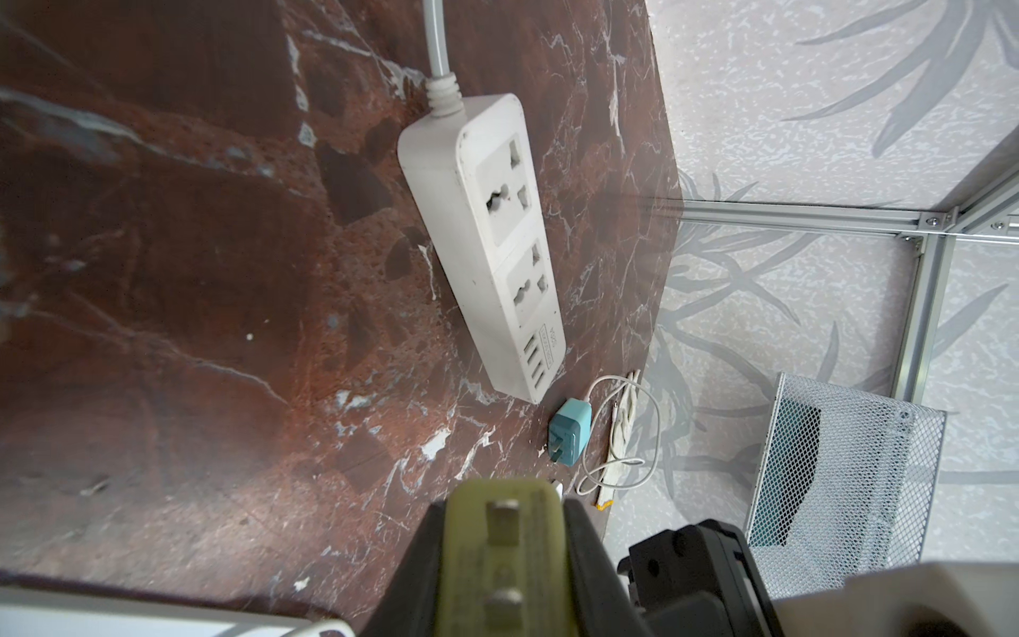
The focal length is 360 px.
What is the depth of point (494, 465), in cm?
26.0
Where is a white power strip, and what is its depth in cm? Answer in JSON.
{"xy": [484, 237], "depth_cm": 14.8}
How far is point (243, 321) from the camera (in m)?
0.11
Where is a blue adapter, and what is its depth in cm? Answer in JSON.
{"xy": [571, 436], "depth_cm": 31.7}
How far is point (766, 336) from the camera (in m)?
0.67
